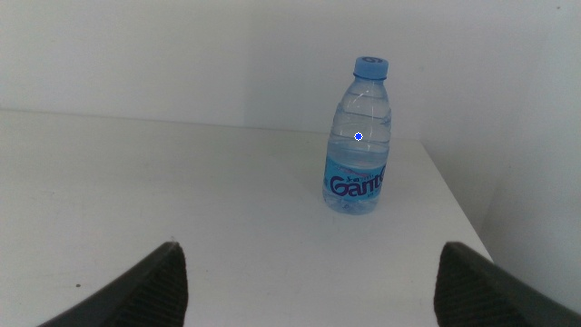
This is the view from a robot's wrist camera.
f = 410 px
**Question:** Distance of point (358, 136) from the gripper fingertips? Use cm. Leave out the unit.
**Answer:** 30.2

